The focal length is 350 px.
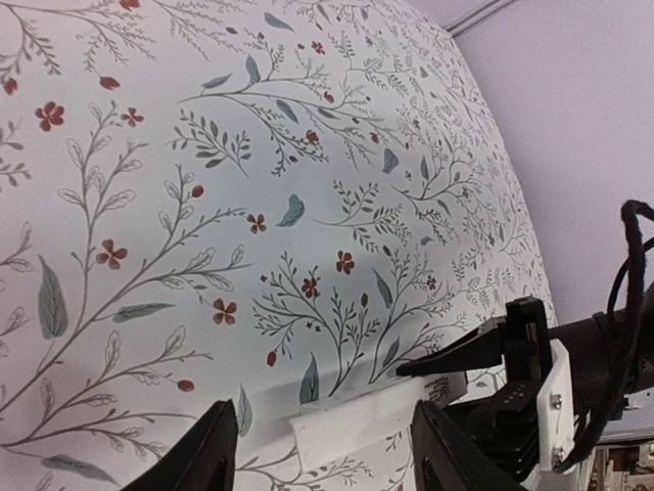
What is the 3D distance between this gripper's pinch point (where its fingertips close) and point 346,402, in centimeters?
8.8

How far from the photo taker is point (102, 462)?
10.7 cm

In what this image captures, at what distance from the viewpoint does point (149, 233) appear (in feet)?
0.503

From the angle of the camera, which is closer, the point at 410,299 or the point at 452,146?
the point at 410,299

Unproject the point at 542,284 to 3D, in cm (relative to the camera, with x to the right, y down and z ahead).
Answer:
(40.0, 8.2, 55.1)

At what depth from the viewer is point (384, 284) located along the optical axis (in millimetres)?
253

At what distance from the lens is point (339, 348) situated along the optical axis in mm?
210

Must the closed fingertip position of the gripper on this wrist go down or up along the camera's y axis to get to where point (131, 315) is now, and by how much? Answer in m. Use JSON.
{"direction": "up", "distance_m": 0.019}

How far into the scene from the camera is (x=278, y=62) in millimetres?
247

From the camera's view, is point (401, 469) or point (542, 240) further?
point (542, 240)

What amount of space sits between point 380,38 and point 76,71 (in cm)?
35.8

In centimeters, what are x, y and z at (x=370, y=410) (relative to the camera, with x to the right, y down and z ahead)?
(2.6, 9.4, 17.6)

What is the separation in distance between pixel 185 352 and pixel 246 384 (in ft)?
0.119

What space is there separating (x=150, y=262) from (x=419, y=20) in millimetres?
612

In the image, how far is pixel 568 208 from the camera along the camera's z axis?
59.2cm

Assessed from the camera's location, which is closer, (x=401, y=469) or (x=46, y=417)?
(x=46, y=417)

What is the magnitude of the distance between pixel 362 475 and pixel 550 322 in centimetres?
52.7

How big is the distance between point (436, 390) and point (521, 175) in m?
0.607

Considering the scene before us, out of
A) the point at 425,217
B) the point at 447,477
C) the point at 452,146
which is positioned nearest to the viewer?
the point at 447,477

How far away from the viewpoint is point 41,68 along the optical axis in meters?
0.128

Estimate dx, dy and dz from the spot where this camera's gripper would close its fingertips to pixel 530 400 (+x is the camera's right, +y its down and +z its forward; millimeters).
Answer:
(79, 9, 15)

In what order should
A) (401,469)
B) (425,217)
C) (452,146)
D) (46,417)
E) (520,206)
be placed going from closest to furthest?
1. (46,417)
2. (401,469)
3. (425,217)
4. (452,146)
5. (520,206)

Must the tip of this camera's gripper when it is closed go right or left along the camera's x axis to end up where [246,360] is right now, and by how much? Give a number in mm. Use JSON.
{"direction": "left", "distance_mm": 40}

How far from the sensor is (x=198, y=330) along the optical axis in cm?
15.6

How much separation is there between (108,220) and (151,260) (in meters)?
0.028

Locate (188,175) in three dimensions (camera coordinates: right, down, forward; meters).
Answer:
(-0.072, -0.035, 0.175)

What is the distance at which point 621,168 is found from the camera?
0.500 meters
